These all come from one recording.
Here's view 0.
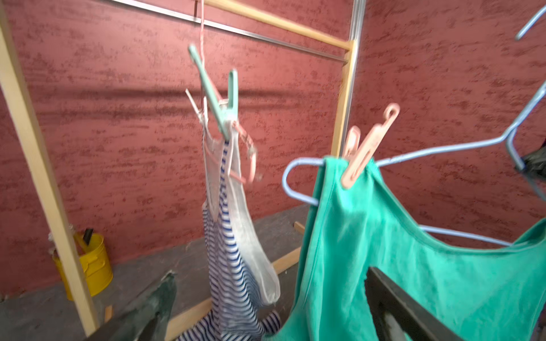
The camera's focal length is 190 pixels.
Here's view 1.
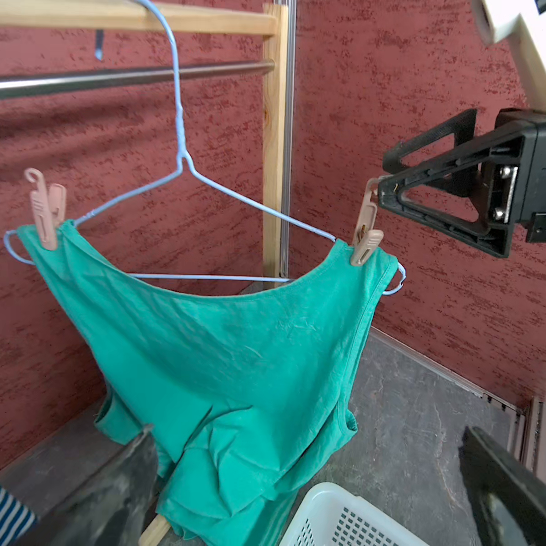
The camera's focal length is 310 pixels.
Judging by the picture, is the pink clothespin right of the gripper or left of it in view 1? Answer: left
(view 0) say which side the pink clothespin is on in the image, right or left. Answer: right
